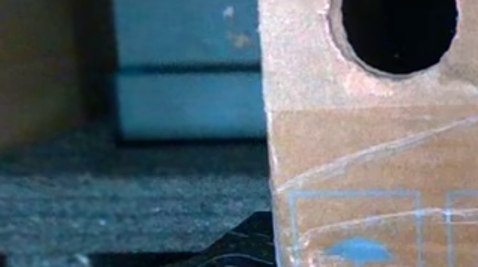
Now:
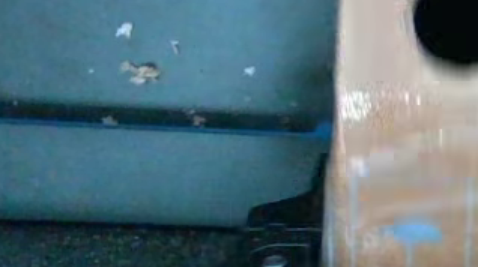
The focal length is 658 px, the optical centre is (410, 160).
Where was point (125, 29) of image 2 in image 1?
[229, 11]
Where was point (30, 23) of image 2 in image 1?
[168, 10]
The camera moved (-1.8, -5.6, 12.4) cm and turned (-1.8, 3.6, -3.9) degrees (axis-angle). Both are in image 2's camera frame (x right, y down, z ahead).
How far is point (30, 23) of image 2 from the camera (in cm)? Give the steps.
In image 1: (168, 10)
Lens distortion: small
Without the rotation = (168, 10) rotated by (1.8, -3.6, 3.9) degrees = (130, -34)
Shift in x = 130 − 30 = 100 px
Pixels from centre = 130 − 410 = -280 px
Depth = (focal length × move right − pixels from centre × move ahead) ÷ shift = (658 × (-1.8) − (-280) × 12.4) ÷ 100 = (-1184.4 − (-3472)) ÷ 100 = 2287.6 ÷ 100 = 22.9 cm
